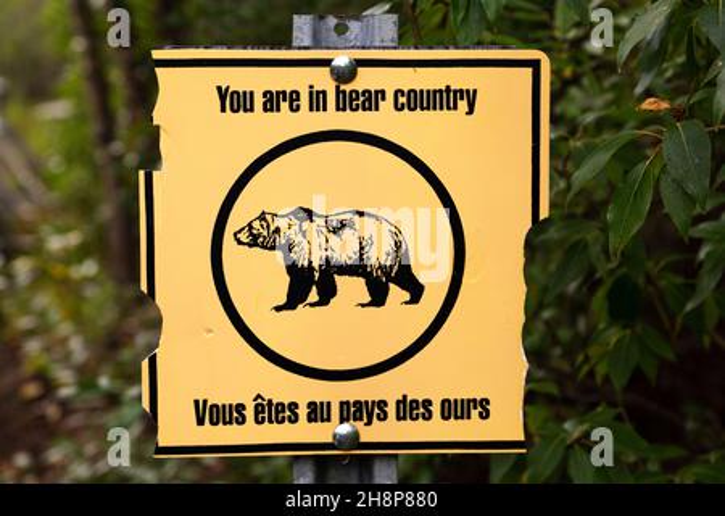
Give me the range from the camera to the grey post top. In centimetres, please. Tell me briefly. About 112.6 cm from the camera.
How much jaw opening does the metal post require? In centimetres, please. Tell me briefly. I'd say 8.0 cm.
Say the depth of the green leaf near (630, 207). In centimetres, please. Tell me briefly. Depth: 111.6 cm.
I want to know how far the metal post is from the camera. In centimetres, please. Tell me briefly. About 112.5 cm.
